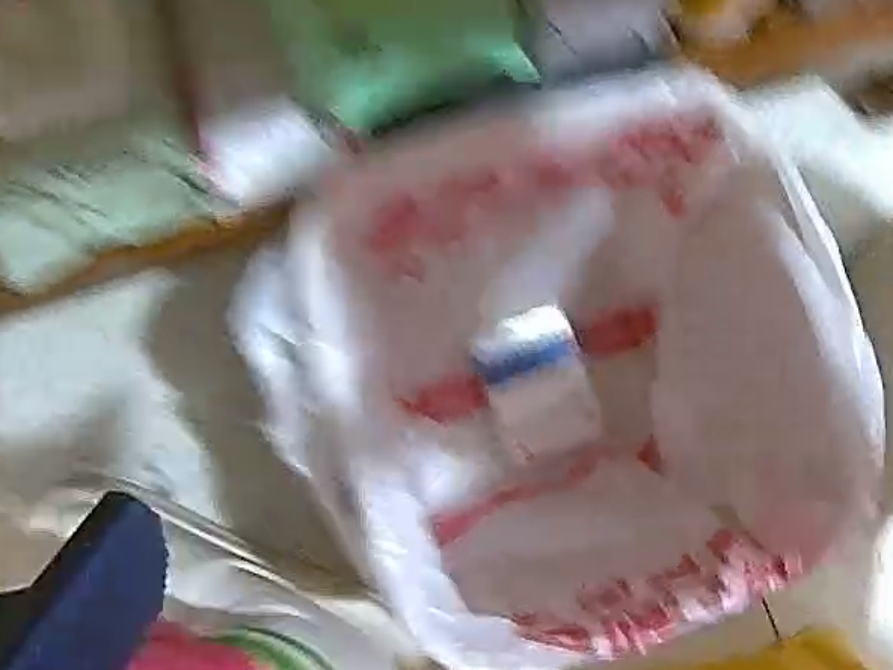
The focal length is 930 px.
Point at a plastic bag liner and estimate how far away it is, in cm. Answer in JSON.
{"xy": [632, 205], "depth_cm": 48.2}
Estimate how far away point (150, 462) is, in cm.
55.8
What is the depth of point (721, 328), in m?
0.465
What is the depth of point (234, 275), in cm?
60.1
